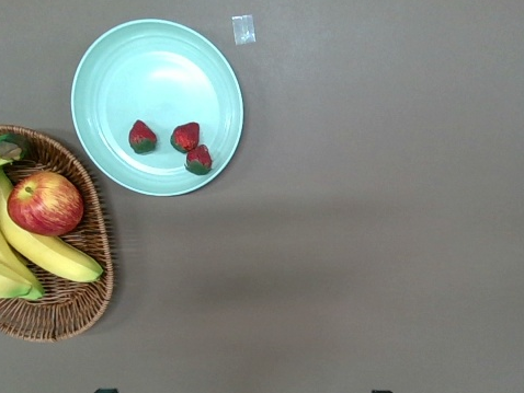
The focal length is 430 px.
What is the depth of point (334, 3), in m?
0.483
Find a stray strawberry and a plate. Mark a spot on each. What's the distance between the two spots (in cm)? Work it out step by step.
Stray strawberry: pixel (141, 138), depth ≈ 49.0 cm
Plate: pixel (151, 70), depth ≈ 49.6 cm
Difference in the image plane ≈ 8.2 cm
Depth difference = 49.6 − 49.0 = 0.6 cm
Straight-line distance = √(difference in the image plane² + depth difference²) = √(8.2² + 0.6²) = 8.2 cm
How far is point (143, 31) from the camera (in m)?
0.476
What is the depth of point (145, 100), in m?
0.505
